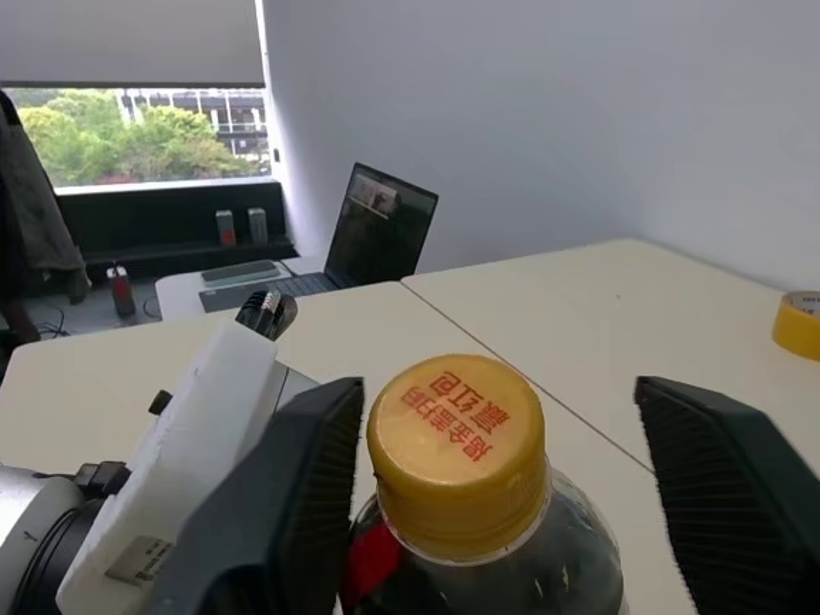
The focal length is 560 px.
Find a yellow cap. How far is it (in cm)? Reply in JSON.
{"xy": [457, 423], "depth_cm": 8.2}
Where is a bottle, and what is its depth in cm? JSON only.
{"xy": [483, 577], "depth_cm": 8.5}
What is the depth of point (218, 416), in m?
0.109
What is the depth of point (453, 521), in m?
0.077
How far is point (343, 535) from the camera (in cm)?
8.2
